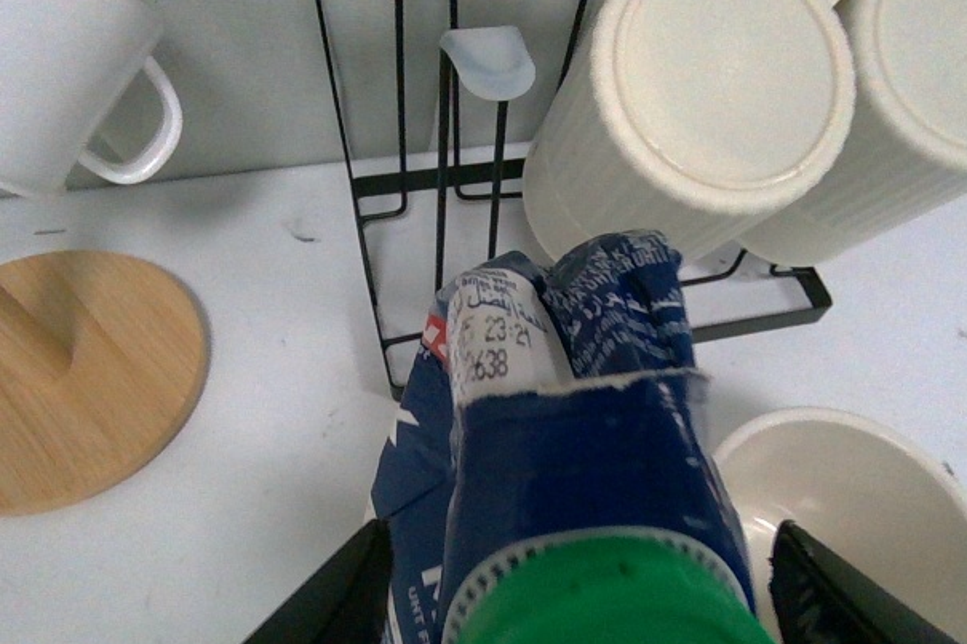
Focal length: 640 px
**Question:** Tell the distance of the fingers tips to the small white mug near <72, 87>. [cm]
**Answer:** Around 19.3cm.

**Question:** Going 7cm along the direction the fingers point: short of the round wooden coaster near <80, 374> still?
**Answer:** Yes.

**Question:** In the direction the gripper is pointing, how far off is the cream cup near <863, 510>? [cm]
**Answer:** Around 9.8cm.

**Question:** What lateral offset separates the round wooden coaster near <80, 374> from the gripper's fingertips? [cm]
**Answer:** Left 19.0cm.

